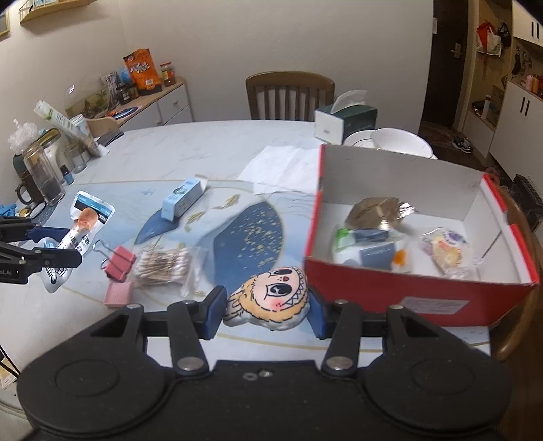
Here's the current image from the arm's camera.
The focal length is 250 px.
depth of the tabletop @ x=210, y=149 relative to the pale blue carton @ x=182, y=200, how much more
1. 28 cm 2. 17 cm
2
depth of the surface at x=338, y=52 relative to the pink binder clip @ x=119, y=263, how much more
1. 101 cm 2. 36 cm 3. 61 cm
3
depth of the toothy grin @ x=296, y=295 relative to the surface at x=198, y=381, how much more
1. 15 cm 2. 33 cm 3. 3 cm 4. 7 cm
4
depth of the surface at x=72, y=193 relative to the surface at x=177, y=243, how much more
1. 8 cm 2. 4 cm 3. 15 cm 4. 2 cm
3
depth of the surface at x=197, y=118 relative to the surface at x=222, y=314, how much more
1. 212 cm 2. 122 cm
2
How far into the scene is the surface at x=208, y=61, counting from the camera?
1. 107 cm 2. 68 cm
1
